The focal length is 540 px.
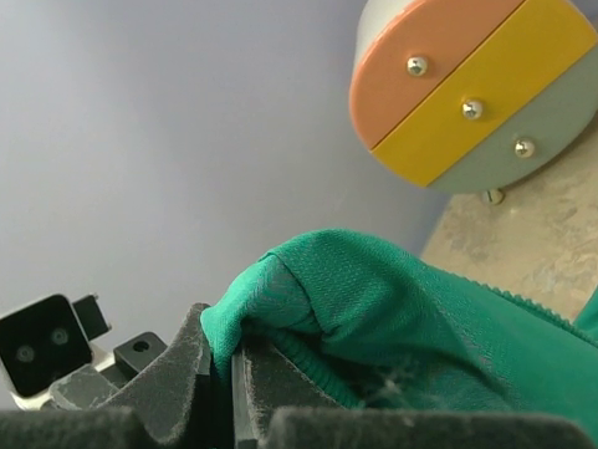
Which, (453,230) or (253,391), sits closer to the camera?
(253,391)

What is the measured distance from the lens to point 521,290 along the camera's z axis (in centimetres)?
58.6

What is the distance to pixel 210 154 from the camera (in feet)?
2.332

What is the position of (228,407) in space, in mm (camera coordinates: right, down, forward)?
(-13, 32, 93)

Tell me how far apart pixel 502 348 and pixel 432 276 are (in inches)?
0.87

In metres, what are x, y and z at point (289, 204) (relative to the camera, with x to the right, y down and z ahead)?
(-0.016, -0.027, 0.753)

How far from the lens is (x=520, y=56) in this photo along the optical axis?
549mm

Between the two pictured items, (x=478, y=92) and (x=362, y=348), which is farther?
(x=478, y=92)

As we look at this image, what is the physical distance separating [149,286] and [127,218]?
0.093 meters

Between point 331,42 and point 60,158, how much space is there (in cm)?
39.6

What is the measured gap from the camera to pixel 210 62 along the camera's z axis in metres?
0.708

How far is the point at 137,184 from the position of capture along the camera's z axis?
676 millimetres

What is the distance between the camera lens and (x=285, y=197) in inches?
29.55

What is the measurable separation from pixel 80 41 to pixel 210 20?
0.169 metres

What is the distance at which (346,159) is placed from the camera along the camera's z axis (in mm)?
783

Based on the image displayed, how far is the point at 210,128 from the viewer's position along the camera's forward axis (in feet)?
2.330

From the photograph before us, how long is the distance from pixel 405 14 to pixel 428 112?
0.104m

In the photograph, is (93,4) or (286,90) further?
(286,90)

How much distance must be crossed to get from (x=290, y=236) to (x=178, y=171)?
17.9 centimetres

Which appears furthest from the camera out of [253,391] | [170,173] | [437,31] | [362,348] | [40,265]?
[170,173]

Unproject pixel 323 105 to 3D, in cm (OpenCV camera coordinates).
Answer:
(3.1, -16.4, 76.8)

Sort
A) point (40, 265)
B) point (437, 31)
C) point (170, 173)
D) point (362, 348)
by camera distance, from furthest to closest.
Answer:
point (170, 173) → point (40, 265) → point (437, 31) → point (362, 348)

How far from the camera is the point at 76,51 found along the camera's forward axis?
64.4cm
